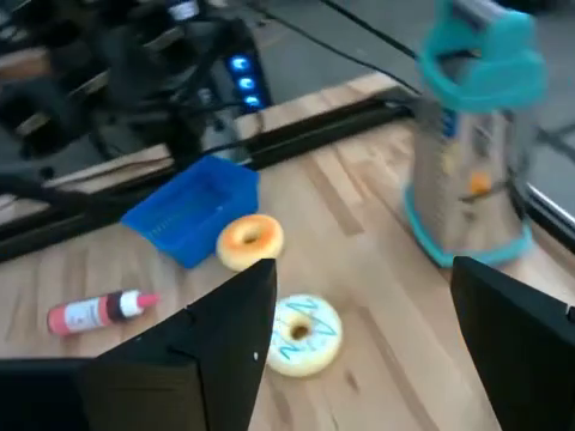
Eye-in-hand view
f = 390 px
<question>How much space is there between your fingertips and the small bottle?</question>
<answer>0.440 m</answer>
